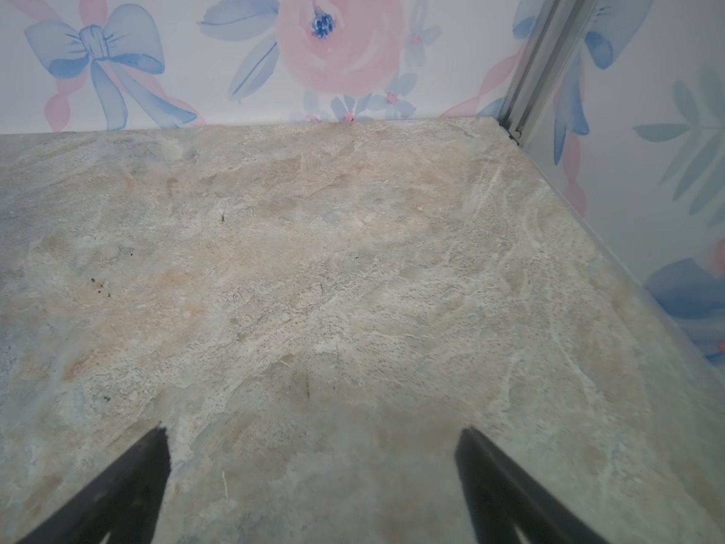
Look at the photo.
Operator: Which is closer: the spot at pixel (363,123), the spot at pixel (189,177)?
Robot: the spot at pixel (189,177)
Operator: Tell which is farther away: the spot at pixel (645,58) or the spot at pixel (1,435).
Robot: the spot at pixel (645,58)
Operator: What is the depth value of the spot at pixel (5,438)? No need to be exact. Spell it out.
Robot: fourteen centimetres
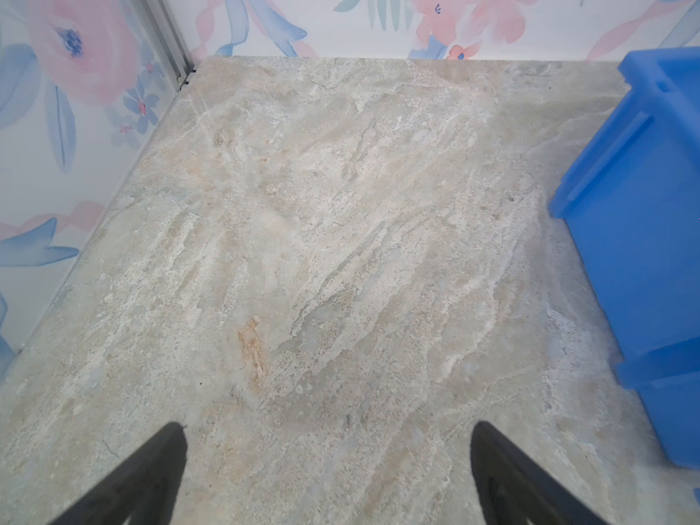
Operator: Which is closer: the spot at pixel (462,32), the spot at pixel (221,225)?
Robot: the spot at pixel (221,225)
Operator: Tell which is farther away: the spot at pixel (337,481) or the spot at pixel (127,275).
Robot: the spot at pixel (127,275)
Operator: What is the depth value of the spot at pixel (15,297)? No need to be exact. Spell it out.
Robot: twenty-six centimetres
